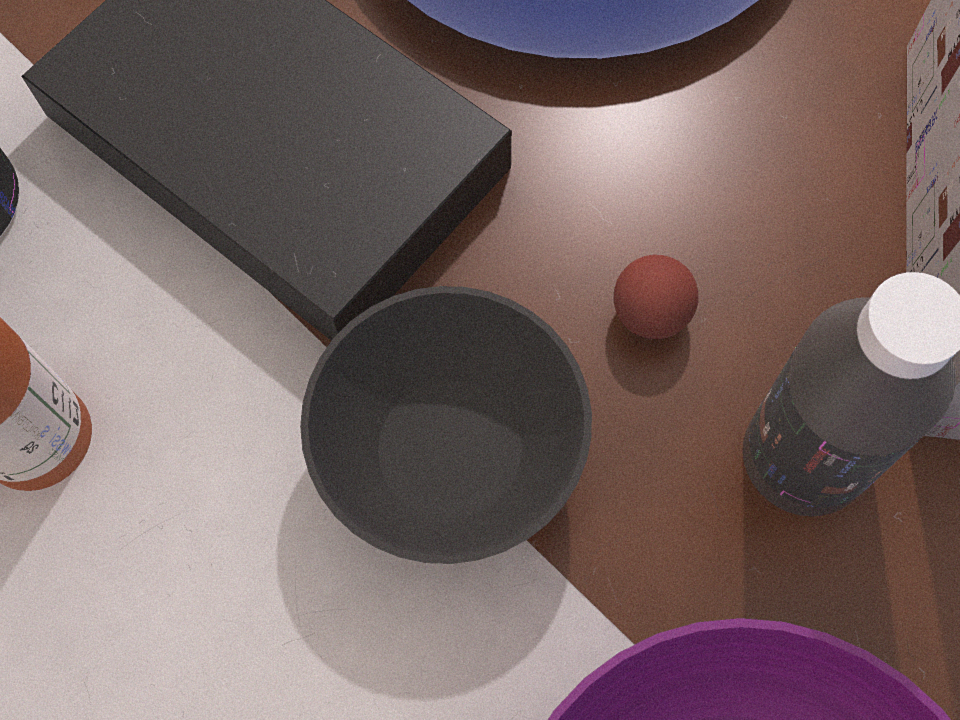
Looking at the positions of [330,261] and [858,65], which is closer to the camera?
[330,261]

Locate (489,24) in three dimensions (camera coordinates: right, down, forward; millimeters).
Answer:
(4, -154, 562)

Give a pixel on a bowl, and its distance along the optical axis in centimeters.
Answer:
(446,425), 50.7 centimeters

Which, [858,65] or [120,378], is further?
[858,65]

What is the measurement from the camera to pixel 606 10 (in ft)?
1.878

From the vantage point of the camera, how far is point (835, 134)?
558mm

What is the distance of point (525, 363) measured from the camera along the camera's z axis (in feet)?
1.639

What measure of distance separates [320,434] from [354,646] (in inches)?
3.32

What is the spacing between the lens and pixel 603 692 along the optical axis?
430mm

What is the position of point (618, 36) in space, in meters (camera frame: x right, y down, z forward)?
(0.063, -0.148, 0.559)

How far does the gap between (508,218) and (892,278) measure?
0.210m

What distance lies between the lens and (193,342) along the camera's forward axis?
52.7 cm

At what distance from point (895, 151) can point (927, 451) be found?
0.465 feet

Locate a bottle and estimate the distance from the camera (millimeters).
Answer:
(855,395), 391 millimeters

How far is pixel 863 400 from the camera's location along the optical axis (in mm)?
391

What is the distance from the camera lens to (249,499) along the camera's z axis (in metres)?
0.502

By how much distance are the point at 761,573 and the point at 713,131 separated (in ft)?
0.667

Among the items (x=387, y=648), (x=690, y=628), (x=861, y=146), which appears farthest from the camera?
(x=861, y=146)

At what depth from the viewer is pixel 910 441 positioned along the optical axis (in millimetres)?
405
